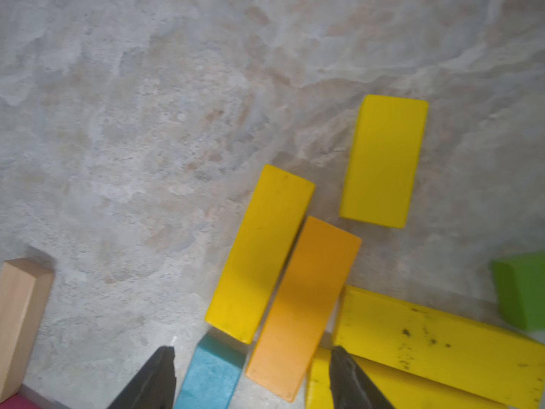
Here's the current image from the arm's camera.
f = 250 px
1. Compute the up-down displacement of the long yellow block located at column 485, row 360 from the gripper's pointing axis in the gripper frame. [millimetres]
down: 26 mm
2. Where's the green block located at column 542, row 277 relative to the claw, left or right?
right
3. Hey, is the plain wood block located at column 26, row 280 within 70 mm of your fingertips right now?
no
4. Looking at the wrist camera feed, what's the up/down separation between the green block located at column 542, row 277 and the gripper's pointing line? [millimetres]
up: 12 mm
5. Estimate the left/right move needed to align the gripper with the long yellow block located at column 485, row 360. [millimetres]
right: 115 mm
6. Depth of the long yellow block located at column 485, row 360 from the viewer? [millimetres]
122 mm
